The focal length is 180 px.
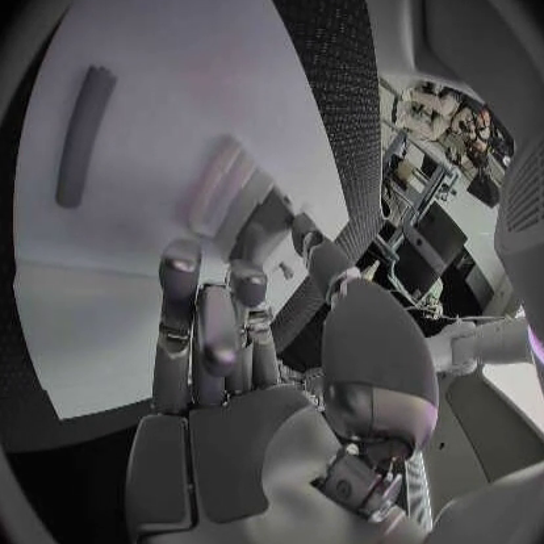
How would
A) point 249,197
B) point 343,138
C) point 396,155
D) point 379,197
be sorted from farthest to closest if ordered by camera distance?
point 396,155, point 379,197, point 343,138, point 249,197

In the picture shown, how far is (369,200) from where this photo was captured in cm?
35.8

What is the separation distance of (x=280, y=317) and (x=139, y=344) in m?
0.330

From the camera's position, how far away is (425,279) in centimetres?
98.0

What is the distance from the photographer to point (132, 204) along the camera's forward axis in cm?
8.5

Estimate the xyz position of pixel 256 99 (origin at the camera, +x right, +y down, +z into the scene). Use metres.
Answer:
(-0.011, -0.091, 0.096)

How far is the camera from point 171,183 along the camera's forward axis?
9.6 centimetres

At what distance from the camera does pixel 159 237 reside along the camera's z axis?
0.112 metres

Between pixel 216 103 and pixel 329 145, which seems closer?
pixel 216 103

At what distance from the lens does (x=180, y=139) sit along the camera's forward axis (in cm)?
8.4

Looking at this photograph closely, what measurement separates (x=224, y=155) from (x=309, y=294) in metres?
0.418

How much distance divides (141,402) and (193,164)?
0.303 m

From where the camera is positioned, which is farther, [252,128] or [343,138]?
[343,138]

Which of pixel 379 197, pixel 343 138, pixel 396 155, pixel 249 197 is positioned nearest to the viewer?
pixel 249 197

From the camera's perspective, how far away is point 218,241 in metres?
0.153

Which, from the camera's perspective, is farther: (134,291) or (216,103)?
(134,291)

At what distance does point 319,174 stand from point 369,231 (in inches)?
17.37

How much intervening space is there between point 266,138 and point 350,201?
0.227 meters

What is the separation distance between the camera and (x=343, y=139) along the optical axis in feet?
0.585

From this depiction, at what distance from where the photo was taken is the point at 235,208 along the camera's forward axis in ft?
0.470

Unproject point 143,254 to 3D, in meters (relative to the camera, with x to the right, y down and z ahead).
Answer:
(-0.093, -0.011, 0.109)

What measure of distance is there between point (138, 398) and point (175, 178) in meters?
0.272

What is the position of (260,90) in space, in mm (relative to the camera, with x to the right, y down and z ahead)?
(-8, -95, 94)
